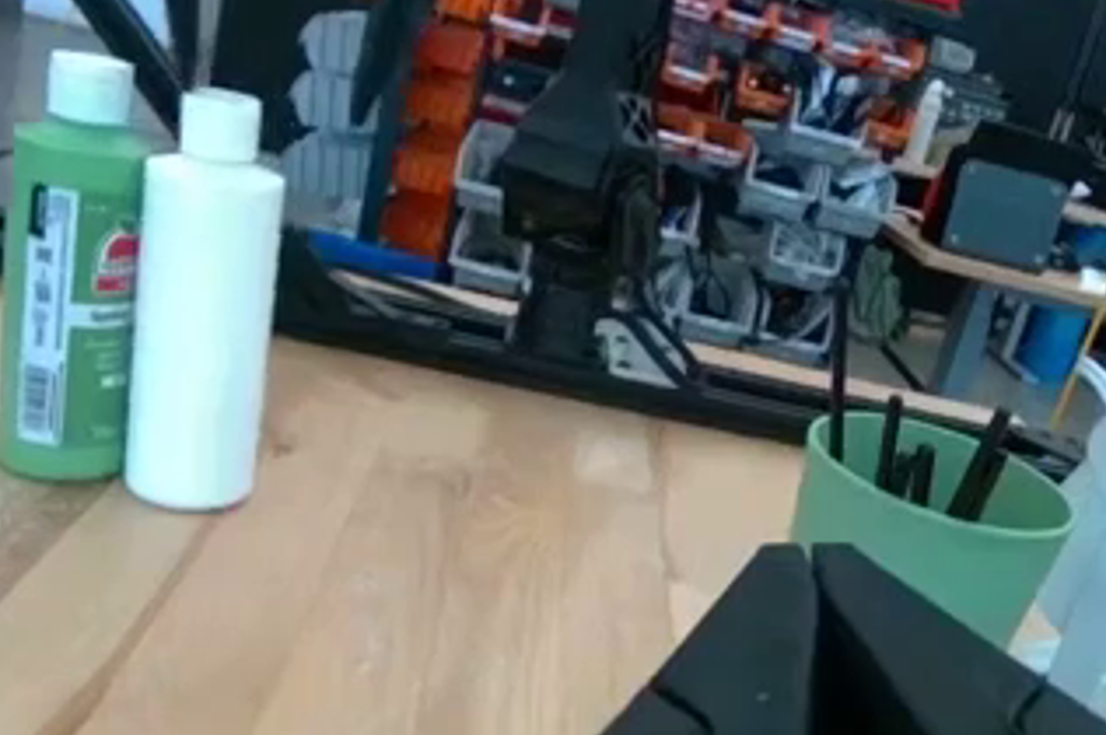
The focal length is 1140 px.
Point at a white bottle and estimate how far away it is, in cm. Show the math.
Pixel: (208, 190)
Edges: (188, 510), (222, 91)
Size in pixels = sqrt((222 - 188)^2 + (510 - 91)^2) = 420 px
Real size: about 16.3 cm
Depth = focal length * real size / size in pixels = 1140 * 16.3 / 420 = 44.2 cm
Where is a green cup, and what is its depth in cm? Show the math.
Pixel: (978, 565)
Edges: (807, 449), (1046, 573)
Size in pixels = sqrt((1046 - 807)^2 + (573 - 449)^2) = 269 px
Real size: about 7.8 cm
Depth = focal length * real size / size in pixels = 1140 * 7.8 / 269 = 33.1 cm
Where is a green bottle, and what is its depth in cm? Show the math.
Pixel: (75, 201)
Edges: (53, 479), (88, 53)
Size in pixels = sqrt((88 - 53)^2 + (479 - 53)^2) = 427 px
Real size: about 16.2 cm
Depth = focal length * real size / size in pixels = 1140 * 16.2 / 427 = 43.3 cm
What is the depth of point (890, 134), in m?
2.247
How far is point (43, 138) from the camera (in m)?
0.392
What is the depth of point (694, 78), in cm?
221.1
